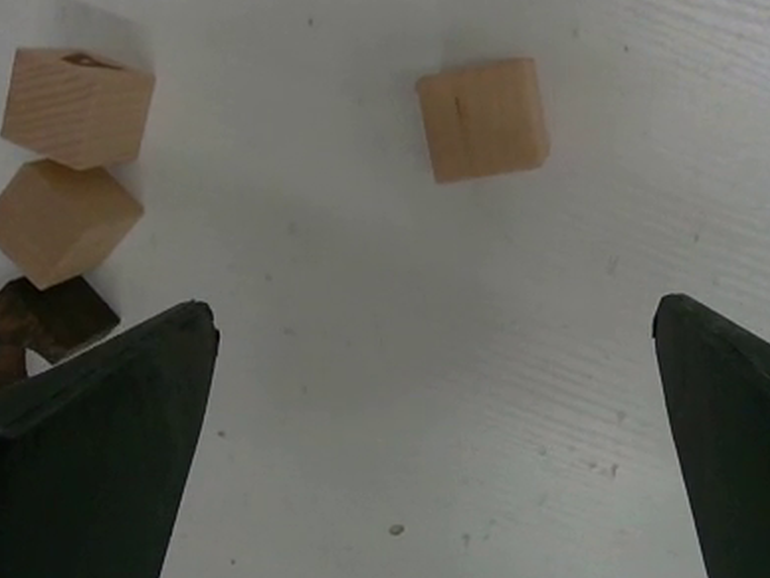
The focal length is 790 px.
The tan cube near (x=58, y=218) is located 15 cm from the end effector's fingertips.
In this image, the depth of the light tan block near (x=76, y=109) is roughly 23 cm.
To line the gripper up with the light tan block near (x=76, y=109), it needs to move 11 cm to the left.
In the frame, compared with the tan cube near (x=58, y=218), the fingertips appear lower.
